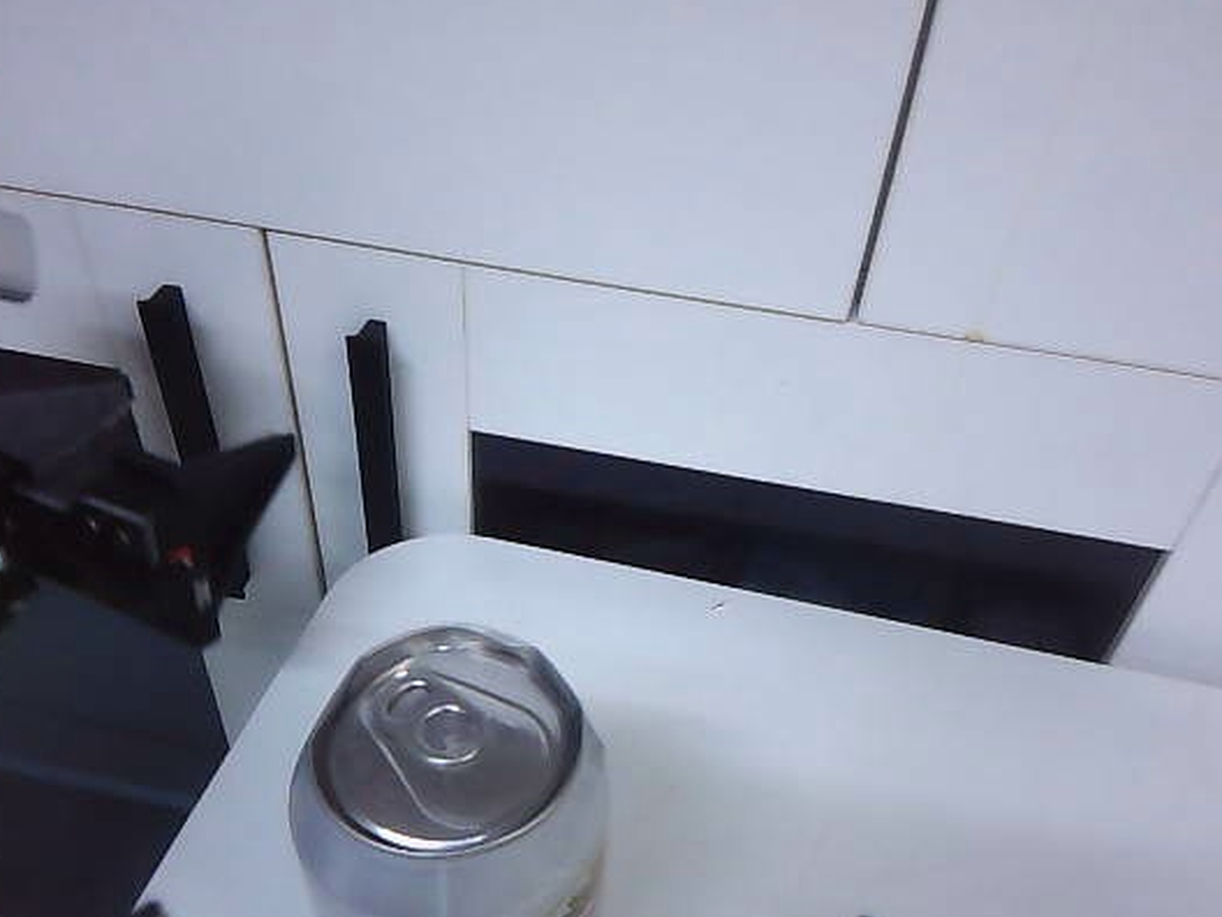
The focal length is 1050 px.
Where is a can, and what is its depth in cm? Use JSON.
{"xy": [447, 781], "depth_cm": 19.6}
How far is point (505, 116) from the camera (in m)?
0.318
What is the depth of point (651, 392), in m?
0.373
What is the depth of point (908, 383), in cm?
35.0
